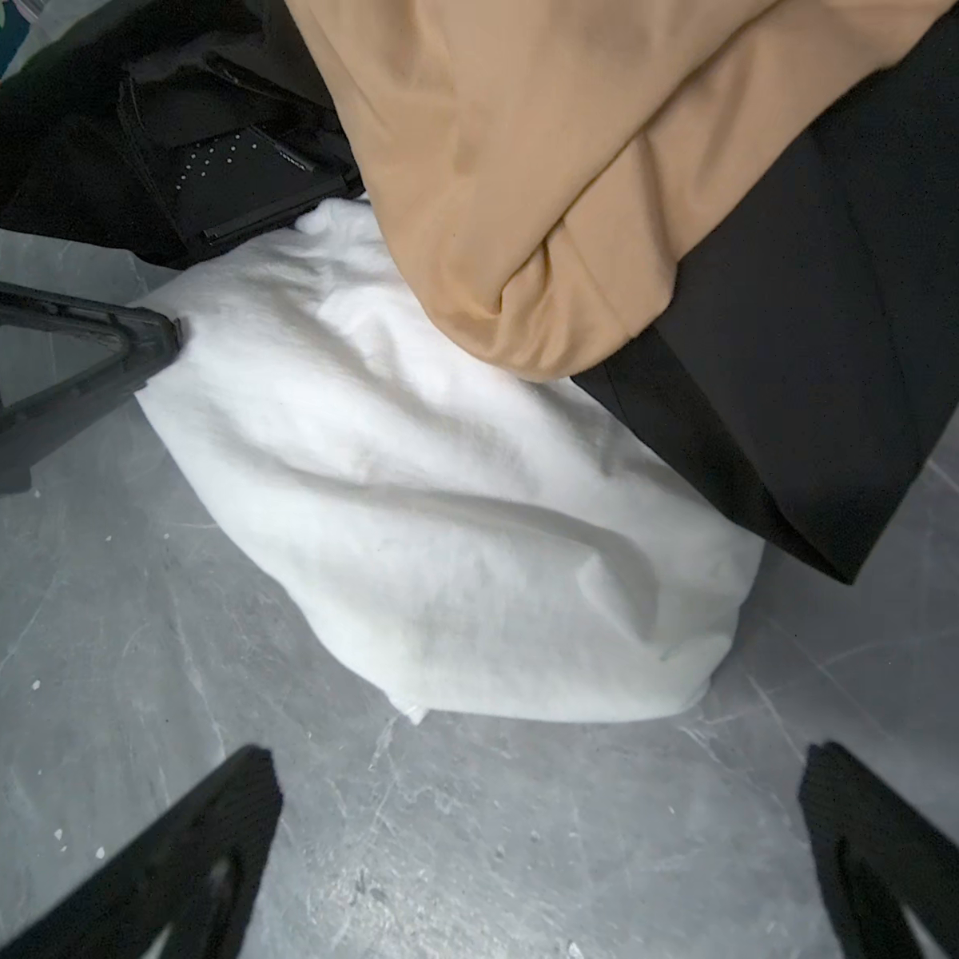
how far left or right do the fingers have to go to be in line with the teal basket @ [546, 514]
No teal basket visible.
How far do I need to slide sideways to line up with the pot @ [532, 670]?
No pot in this image.
Give a pixel on the tan cloth, and its distance along the optical axis in cm.
[564, 165], 13.2 cm
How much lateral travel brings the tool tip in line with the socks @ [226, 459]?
No socks in this image.
